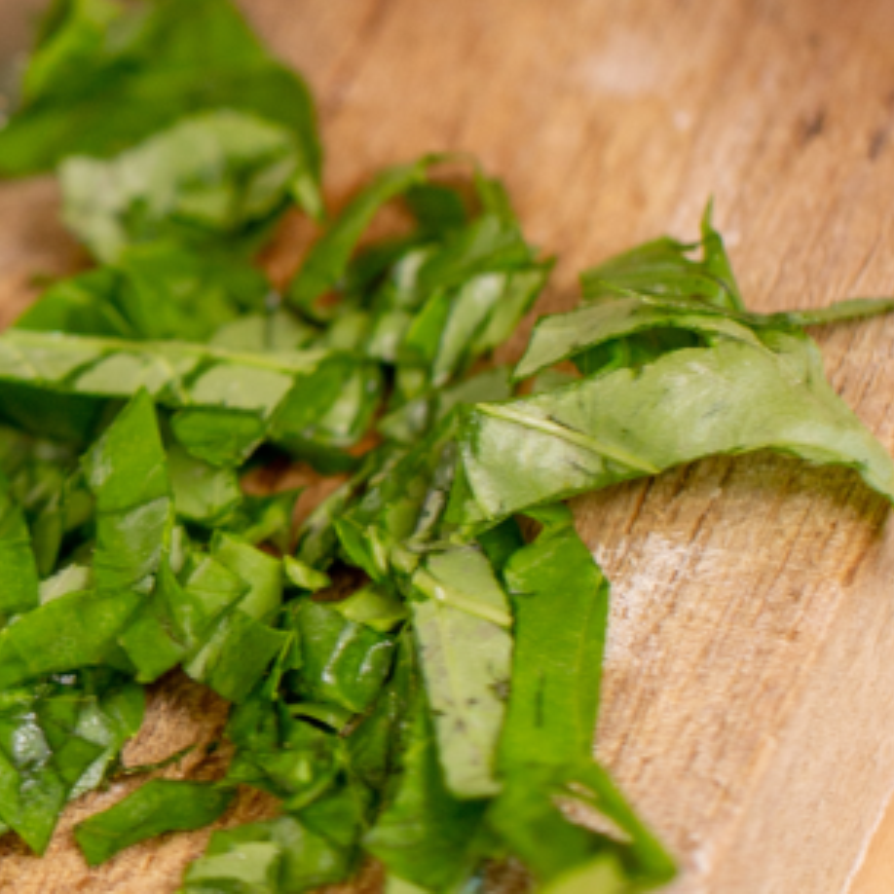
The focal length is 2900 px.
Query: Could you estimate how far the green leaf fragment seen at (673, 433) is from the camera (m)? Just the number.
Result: 0.27
